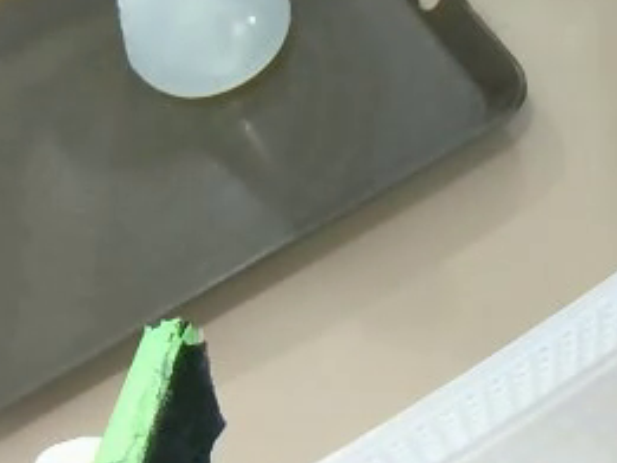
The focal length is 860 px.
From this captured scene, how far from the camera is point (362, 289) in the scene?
440 mm

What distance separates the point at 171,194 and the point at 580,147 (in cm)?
23.0

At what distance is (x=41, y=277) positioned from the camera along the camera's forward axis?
482 mm

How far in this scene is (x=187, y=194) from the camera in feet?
1.583

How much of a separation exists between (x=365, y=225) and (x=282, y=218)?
4.5 cm

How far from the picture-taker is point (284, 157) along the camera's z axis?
1.570 feet

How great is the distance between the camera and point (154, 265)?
46.8 centimetres

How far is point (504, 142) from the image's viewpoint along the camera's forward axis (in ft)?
1.497

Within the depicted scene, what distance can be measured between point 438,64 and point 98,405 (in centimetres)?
26.9

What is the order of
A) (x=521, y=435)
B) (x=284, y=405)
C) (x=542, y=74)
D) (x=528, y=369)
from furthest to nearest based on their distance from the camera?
(x=542, y=74)
(x=284, y=405)
(x=521, y=435)
(x=528, y=369)

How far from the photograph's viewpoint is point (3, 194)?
515 millimetres

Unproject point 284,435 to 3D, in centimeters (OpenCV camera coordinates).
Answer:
(-1.3, 10.1, 41.6)

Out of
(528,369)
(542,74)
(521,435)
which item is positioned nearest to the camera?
(528,369)

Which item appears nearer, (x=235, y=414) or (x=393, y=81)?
(x=235, y=414)

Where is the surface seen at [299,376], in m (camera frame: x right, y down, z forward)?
(-0.006, 0.073, 0.427)

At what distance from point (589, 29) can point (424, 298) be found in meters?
0.192

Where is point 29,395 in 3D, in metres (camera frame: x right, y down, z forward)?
(-0.148, 0.088, 0.434)

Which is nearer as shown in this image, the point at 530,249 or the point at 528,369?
the point at 528,369

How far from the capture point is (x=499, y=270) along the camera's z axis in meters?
0.427

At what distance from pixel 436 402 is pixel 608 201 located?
0.166 metres

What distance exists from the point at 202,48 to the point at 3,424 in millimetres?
238

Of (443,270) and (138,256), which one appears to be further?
(138,256)

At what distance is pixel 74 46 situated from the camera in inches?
21.80
